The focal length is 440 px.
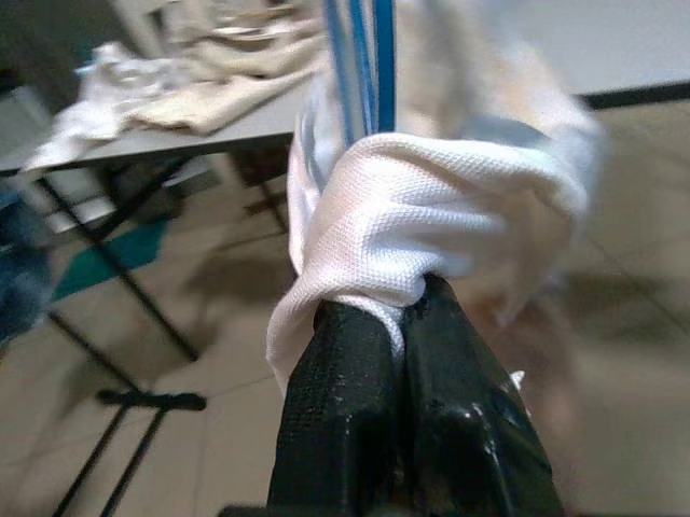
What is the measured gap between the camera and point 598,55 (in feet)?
1.213

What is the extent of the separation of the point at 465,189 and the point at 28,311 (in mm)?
1022

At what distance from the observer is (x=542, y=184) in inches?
3.40

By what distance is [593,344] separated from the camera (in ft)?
3.007

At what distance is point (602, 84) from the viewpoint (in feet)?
1.125

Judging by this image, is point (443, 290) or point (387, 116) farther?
point (387, 116)

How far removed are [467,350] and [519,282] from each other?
0.054 metres

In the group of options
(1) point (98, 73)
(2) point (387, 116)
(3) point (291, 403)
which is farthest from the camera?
(1) point (98, 73)

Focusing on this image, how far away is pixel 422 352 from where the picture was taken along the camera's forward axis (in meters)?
0.064

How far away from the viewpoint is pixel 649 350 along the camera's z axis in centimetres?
87.2

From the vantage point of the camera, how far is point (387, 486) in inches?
2.45

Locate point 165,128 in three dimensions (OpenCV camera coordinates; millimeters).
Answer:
(-260, -190, 614)

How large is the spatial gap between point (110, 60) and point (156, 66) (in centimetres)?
7.2

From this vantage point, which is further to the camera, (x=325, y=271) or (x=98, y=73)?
(x=98, y=73)

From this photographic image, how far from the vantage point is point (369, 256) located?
7.3 centimetres

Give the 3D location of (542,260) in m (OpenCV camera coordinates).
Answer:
(0.046, -0.001, 0.104)

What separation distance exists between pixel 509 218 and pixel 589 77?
342 millimetres

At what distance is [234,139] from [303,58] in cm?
18.3

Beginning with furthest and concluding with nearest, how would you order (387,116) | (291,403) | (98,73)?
(98,73) > (387,116) > (291,403)

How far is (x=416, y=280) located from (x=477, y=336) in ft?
0.044

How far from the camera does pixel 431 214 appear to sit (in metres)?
0.079

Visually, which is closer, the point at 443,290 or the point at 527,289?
the point at 443,290

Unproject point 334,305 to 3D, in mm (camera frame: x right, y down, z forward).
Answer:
(-2, 7, 73)
